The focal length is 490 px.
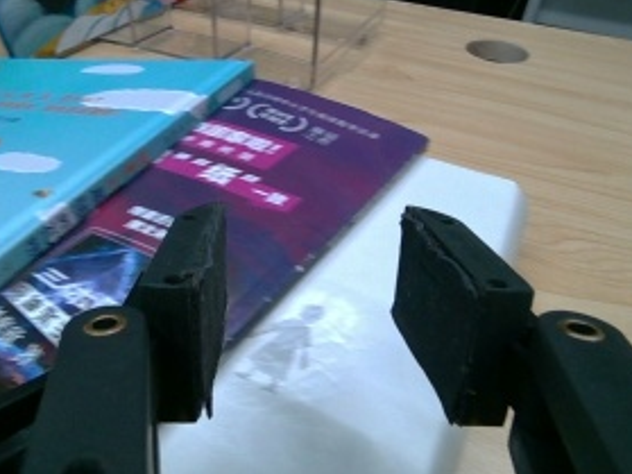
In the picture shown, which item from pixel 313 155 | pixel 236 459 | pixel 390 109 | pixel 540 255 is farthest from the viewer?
pixel 390 109

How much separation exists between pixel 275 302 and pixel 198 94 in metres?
0.114

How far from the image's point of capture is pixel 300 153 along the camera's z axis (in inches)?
7.90

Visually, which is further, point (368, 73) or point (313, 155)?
point (368, 73)

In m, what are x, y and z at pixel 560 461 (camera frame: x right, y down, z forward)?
(0.031, 0.029, 0.066)

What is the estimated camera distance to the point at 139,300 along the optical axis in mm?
72

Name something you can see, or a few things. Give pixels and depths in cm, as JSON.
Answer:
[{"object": "white book", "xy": [383, 343], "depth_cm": 14.5}]

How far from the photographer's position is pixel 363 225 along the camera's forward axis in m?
0.181

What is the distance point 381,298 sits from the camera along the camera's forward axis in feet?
0.515

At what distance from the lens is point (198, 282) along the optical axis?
73 mm

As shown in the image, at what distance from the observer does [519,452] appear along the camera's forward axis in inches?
2.87

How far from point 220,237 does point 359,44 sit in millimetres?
353

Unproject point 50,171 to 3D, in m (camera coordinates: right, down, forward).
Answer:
(-0.098, -0.024, 0.174)

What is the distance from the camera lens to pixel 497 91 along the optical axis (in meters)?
0.359

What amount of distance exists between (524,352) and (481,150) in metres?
0.243

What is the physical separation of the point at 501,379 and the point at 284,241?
0.093 m

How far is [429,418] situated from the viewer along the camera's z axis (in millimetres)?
129

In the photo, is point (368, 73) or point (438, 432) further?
point (368, 73)
